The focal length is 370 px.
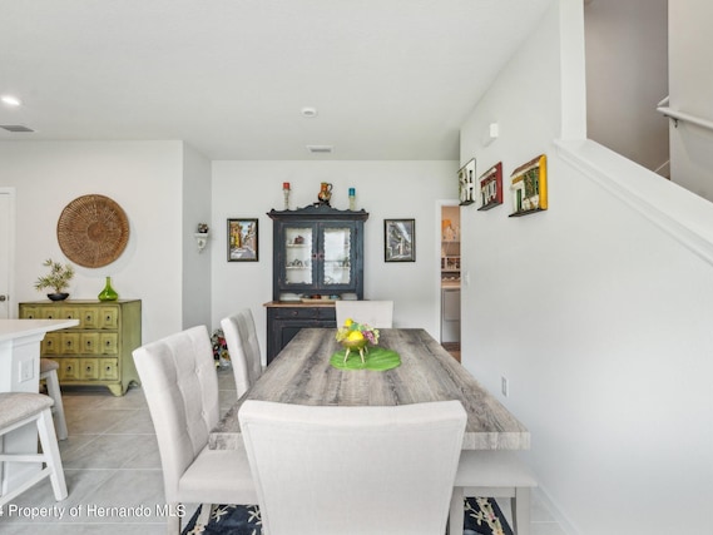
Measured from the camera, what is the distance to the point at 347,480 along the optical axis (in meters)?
0.75

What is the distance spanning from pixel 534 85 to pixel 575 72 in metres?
0.30

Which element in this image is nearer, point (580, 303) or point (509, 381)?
point (580, 303)

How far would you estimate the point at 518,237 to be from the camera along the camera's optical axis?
2219 mm

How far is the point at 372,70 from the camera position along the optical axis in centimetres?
243

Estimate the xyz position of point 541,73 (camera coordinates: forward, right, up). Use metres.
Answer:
(1.92, 0.97, 1.02)

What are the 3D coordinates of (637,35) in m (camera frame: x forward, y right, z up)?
(2.46, 1.89, 1.56)

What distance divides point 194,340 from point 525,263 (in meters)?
1.78

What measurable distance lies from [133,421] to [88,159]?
107 inches

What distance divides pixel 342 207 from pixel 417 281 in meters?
1.30

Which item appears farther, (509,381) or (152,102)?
(152,102)

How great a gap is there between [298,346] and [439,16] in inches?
75.2

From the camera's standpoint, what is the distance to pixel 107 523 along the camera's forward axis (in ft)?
5.66

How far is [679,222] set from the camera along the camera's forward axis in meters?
1.03

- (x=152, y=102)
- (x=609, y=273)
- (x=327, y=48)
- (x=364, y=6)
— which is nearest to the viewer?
(x=609, y=273)

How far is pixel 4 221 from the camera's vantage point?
12.6 ft

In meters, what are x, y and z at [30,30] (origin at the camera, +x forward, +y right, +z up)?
(2.01, -1.78, 1.29)

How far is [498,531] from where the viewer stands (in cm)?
159

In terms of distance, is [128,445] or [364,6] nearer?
[364,6]

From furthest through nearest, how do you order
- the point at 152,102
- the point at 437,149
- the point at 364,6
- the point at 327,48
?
the point at 437,149, the point at 152,102, the point at 327,48, the point at 364,6

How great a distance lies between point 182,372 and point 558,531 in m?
1.77

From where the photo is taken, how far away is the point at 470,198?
305cm

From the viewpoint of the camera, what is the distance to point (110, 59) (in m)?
2.29
